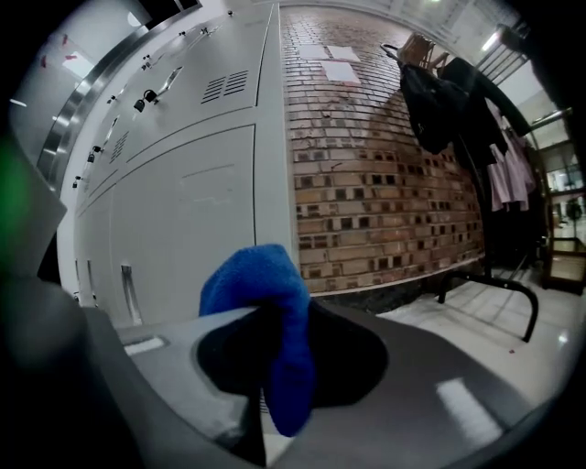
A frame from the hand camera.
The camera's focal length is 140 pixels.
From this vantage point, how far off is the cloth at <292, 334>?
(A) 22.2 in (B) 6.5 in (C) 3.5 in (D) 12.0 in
C
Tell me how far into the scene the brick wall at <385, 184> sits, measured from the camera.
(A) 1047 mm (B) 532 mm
B
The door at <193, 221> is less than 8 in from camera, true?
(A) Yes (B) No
A
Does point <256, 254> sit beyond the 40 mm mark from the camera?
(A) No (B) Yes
B
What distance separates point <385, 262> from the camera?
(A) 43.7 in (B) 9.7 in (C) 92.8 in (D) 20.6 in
D
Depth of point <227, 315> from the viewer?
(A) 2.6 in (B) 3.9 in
A
